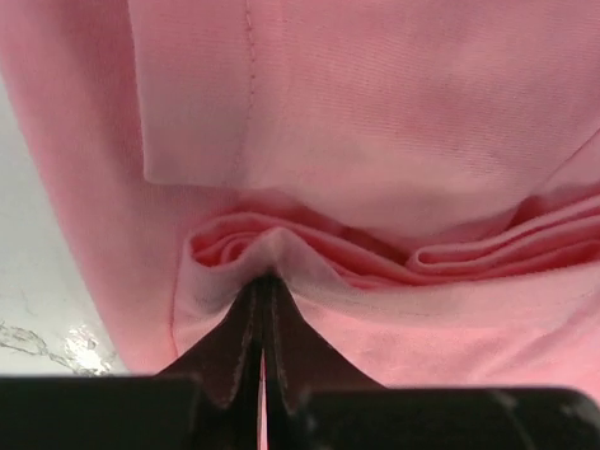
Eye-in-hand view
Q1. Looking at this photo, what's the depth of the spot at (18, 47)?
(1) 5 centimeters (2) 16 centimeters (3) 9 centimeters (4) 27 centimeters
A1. (3)

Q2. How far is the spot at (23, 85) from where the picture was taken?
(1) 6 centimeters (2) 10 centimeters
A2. (2)

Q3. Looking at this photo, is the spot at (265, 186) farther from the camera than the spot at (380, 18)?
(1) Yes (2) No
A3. (1)

